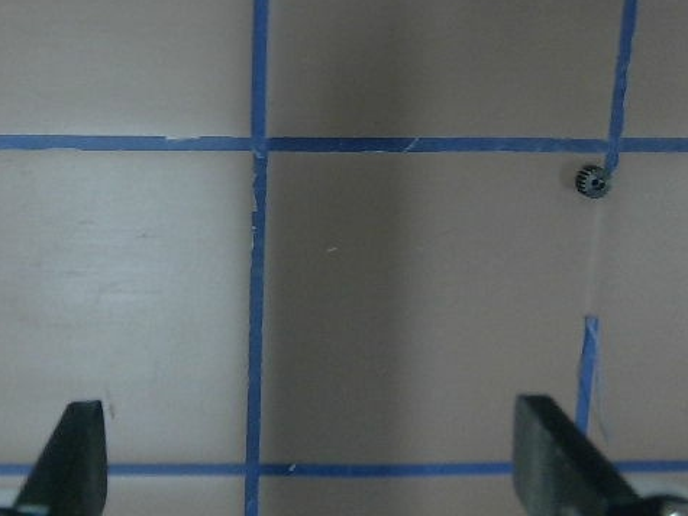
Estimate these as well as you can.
Query: Distance the end effector must still advance to draw level with the small black toothed bearing gear? Answer in m. No need to be exact. Answer in a sentence.
Result: The approach-axis offset between the TCP and the small black toothed bearing gear is 0.30 m.
Query: How should the TCP move vertically in its camera image, up or down, to point straight at the small black toothed bearing gear? Answer in a sentence.
Result: In the wrist camera frame, the gripper points at the small black toothed bearing gear by going up.
Query: How far is the small black toothed bearing gear laterally from where the fingertips are? Answer in m. No need to be exact. Answer in a sentence.
Result: The left-right offset of the small black toothed bearing gear with respect to the end effector is 0.22 m right.
